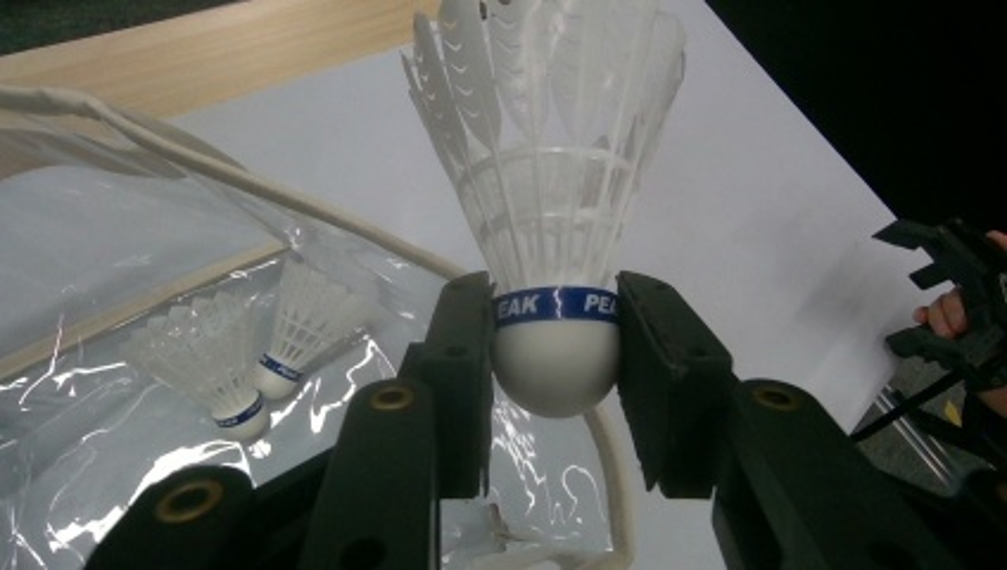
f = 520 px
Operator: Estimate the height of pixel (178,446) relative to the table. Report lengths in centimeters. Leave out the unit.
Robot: 0.0
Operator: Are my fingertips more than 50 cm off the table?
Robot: No
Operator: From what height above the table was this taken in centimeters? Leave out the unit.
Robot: 34.7
